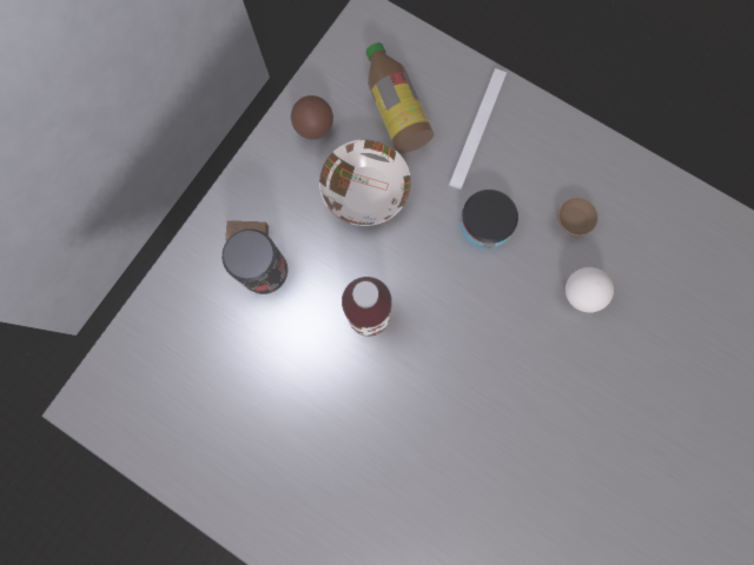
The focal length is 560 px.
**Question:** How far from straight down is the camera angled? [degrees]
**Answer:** 11 deg.

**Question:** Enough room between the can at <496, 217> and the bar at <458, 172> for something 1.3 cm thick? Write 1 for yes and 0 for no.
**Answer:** 1

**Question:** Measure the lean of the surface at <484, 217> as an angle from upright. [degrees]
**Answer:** 90 deg.

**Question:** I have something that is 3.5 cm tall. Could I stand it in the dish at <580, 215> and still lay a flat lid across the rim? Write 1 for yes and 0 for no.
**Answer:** 0

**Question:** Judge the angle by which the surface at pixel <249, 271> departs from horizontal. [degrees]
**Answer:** 1 deg.

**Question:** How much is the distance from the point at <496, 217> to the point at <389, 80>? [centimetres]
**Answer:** 26.5 cm.

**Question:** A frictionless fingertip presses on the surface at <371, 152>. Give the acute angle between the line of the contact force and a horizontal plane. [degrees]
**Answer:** 42 deg.

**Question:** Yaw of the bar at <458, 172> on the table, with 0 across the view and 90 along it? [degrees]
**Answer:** 68 deg.

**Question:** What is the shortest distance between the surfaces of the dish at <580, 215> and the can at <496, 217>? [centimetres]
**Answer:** 6.4 cm.

